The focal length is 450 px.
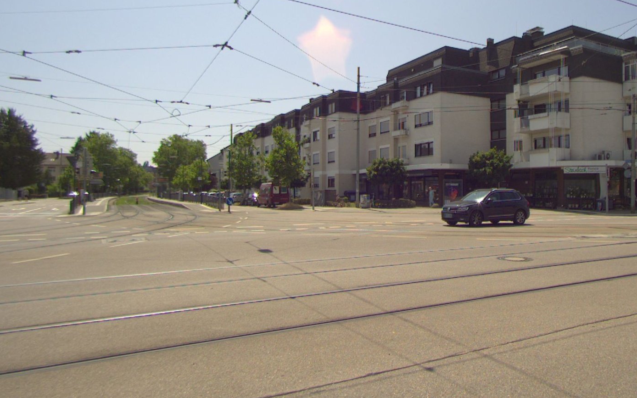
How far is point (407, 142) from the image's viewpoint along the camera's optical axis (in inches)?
1744

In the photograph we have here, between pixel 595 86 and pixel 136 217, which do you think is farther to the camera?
pixel 595 86

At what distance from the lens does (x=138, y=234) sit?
1429 centimetres

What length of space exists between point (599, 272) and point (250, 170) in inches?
2077

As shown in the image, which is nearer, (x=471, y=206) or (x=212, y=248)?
(x=212, y=248)

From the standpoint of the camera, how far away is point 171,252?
1043cm

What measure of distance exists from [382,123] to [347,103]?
5.96 m

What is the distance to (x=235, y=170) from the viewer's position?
5679cm

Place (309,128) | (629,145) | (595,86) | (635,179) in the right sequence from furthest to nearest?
1. (309,128)
2. (635,179)
3. (595,86)
4. (629,145)

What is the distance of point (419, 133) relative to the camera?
1671 inches

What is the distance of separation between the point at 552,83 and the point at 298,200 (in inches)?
944

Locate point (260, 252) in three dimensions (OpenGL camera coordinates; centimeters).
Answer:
(-124, -113, -1028)

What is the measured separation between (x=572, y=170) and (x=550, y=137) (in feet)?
14.1

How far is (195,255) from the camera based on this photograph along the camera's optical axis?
10146mm

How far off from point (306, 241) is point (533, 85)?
30529 millimetres

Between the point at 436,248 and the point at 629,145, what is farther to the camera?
the point at 629,145

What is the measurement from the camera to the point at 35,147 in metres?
84.8

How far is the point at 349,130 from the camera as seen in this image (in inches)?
2035

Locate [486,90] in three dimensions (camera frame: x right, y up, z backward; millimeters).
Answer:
(16227, 10097, -41768)

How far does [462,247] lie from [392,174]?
94.3ft

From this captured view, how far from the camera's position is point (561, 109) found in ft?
110

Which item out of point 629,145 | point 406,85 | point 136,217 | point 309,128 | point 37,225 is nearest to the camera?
point 37,225

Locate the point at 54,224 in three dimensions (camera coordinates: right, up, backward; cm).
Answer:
(-1039, -94, -1930)
